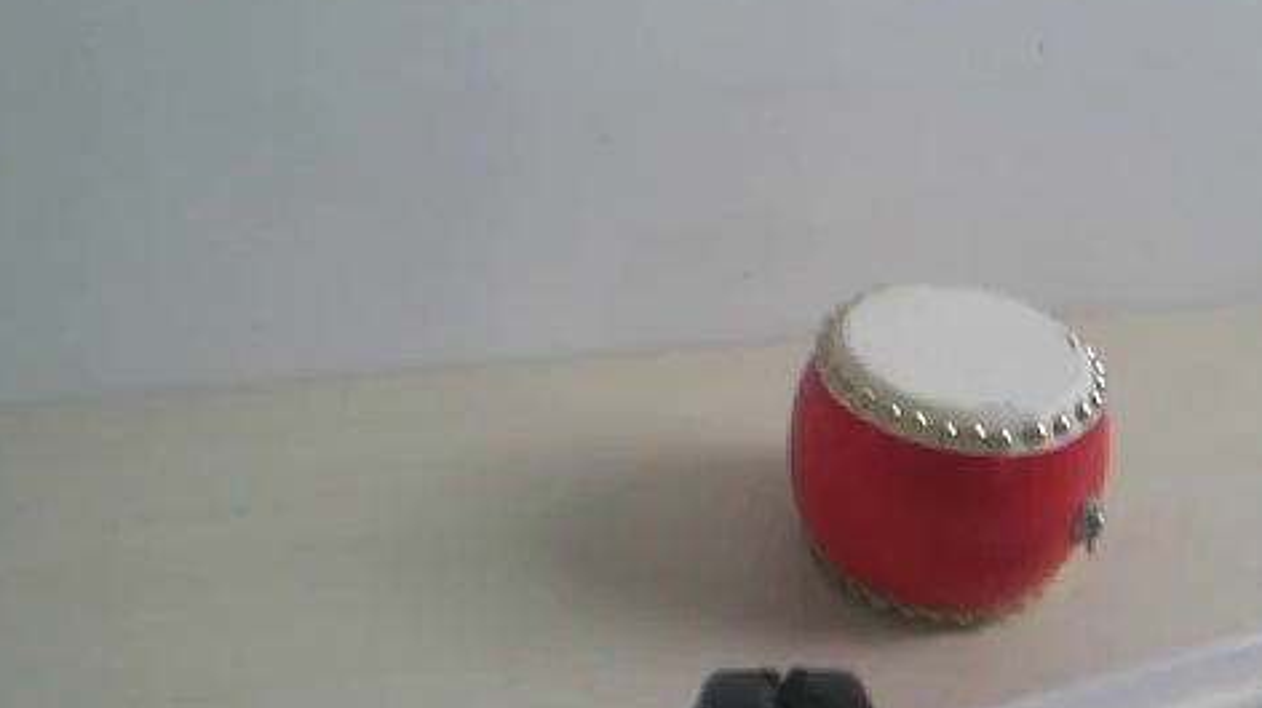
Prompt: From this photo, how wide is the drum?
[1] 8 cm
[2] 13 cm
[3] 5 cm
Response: [2]

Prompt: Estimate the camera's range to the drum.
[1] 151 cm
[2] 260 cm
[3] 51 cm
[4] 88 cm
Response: [3]

